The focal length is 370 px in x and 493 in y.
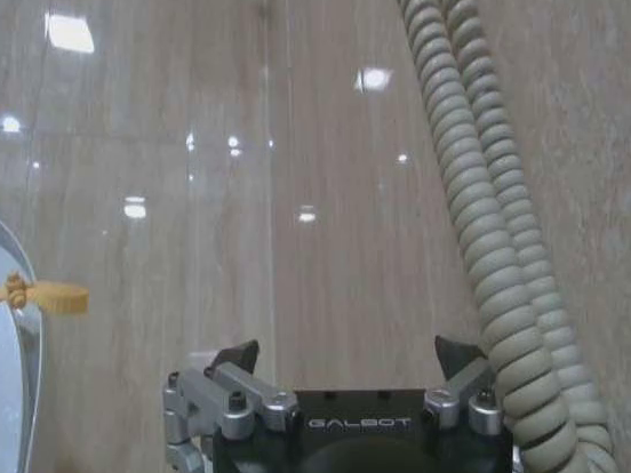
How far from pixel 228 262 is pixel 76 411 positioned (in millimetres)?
335

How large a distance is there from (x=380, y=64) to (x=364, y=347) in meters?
0.181

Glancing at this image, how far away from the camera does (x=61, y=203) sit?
0.748 m

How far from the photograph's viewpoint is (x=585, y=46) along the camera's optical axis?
0.128 m

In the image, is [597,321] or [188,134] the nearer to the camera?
[597,321]

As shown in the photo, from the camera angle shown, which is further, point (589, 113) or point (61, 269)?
point (61, 269)

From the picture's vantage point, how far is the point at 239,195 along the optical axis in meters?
0.840

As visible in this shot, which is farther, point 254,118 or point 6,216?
point 254,118

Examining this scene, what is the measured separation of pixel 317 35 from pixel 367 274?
0.954 ft

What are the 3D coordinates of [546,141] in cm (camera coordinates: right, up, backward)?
(9.4, 2.9, -14.4)

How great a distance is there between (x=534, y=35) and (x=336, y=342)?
0.290 m

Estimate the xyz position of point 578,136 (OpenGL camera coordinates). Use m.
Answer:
(0.097, 0.028, -0.130)

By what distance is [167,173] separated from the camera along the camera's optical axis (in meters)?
0.813

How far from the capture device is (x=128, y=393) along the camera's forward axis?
701 mm

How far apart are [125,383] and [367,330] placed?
1.898 feet

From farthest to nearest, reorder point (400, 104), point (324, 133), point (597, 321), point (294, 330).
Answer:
point (294, 330), point (324, 133), point (400, 104), point (597, 321)

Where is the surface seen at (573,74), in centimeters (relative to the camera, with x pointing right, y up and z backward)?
(9.7, 4.6, -13.2)

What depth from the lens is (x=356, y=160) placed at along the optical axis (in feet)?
1.142

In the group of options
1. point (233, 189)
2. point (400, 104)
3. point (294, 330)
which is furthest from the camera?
point (233, 189)

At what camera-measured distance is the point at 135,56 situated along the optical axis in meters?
0.856

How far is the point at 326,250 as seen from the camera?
1.426ft

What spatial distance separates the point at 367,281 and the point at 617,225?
209mm

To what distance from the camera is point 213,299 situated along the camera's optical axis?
77.6cm
